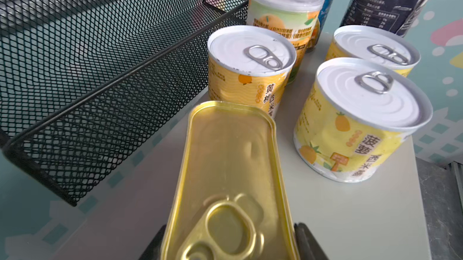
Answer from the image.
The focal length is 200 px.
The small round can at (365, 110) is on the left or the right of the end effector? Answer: Right.
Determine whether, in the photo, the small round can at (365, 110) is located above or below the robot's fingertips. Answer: Above.
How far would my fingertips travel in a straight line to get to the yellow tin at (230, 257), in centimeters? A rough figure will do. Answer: 2 cm.
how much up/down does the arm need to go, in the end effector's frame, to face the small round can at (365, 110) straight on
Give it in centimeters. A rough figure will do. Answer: Up by 4 cm.
